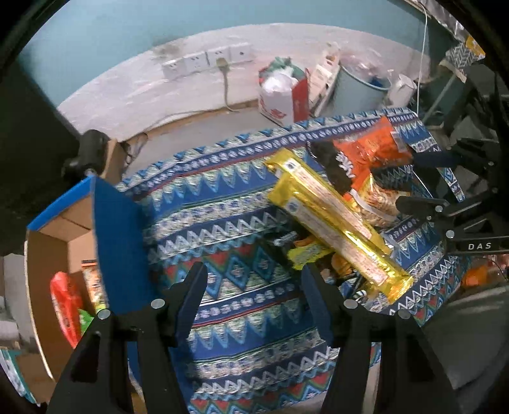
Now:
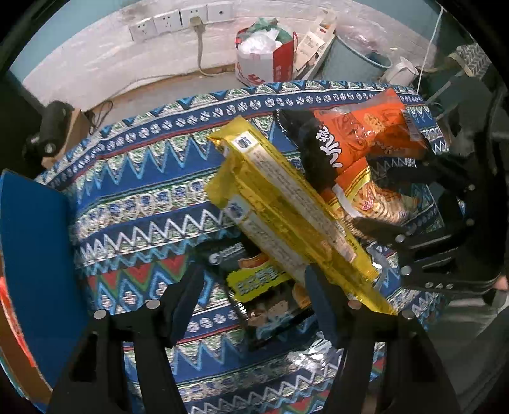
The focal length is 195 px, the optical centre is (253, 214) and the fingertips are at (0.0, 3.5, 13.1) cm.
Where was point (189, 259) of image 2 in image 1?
[257, 246]
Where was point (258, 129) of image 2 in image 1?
[297, 156]
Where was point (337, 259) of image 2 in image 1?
[358, 235]
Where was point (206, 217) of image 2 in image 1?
[268, 217]
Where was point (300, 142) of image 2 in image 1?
[325, 163]
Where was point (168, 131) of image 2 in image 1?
[234, 158]
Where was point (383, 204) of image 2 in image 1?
[384, 197]
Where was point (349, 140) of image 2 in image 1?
[357, 158]
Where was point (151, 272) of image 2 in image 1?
[228, 257]
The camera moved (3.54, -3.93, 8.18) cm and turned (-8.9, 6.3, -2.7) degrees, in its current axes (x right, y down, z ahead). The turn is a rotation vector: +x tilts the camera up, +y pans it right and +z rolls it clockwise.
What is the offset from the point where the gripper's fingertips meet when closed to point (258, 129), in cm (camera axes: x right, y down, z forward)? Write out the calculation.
Match in image 1: (297, 156)
Lens distortion: too large to triangulate
Depth by eye ≈ 19.7 cm
Right of the camera ≈ 0.6 cm
Down from the camera ≈ -9.1 cm
Offset = (right, down, depth) - fingertips = (0.6, -9.1, 19.7) - (0.0, 3.5, 13.1) = (0.6, -12.6, 6.6) cm
Between the fingers? no
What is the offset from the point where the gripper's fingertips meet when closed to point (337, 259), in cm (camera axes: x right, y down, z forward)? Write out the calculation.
Match in image 1: (358, 235)
Lens distortion: noticeable, but triangulation still works here
With the camera's turn undone = (358, 235) rotated by (8.9, -6.3, 2.7) degrees = (331, 208)
Parallax in y = 208 - 259 = -51 px
Pixels from centre = 208 - 214 = -6 px
Depth = (focal length * move down - pixels from centre * move ahead) / parallax = (195 * (-3.93) - (-6) * 8.18) / (-51) = (-766.35 - (-49.08)) / (-51) = -717.27 / (-51) = 14.1 cm
Right of the camera ≈ 6.6 cm
Down from the camera ≈ 3.6 cm
Offset = (right, down, depth) - fingertips = (6.6, 3.6, 14.1) - (0.0, 3.5, 13.1) = (6.6, 0.1, 1.0) cm
Between the fingers? no
